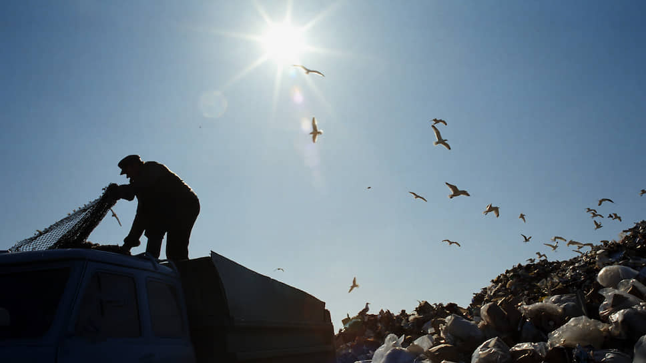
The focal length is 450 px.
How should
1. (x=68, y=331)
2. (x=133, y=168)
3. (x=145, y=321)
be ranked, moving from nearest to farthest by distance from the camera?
(x=68, y=331) < (x=145, y=321) < (x=133, y=168)

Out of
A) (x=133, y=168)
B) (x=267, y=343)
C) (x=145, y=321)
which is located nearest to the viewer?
(x=145, y=321)

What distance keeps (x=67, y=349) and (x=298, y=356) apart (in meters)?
2.40

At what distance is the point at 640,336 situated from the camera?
4.23 metres

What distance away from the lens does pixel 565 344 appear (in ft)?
14.5

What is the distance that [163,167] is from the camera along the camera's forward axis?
4992 mm

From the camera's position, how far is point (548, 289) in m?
6.78

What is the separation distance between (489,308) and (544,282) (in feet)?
8.66

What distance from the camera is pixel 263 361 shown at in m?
3.58

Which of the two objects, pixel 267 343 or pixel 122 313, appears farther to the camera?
pixel 267 343

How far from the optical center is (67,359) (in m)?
2.29

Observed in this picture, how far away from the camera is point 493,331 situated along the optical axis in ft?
17.0

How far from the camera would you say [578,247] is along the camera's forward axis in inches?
383

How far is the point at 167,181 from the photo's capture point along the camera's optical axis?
4.94 metres

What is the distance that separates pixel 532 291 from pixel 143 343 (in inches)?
252

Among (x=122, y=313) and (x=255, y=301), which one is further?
(x=255, y=301)

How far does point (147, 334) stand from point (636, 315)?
442cm

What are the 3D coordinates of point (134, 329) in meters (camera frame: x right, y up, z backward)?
(-1.17, -0.92, -2.79)

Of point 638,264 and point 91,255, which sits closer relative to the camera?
point 91,255

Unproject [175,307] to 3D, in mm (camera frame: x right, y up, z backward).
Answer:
(-1084, -926, -3311)

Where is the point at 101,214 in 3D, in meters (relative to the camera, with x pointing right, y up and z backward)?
(-2.28, -0.34, -4.63)

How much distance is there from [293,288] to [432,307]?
361cm

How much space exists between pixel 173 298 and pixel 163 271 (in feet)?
0.73
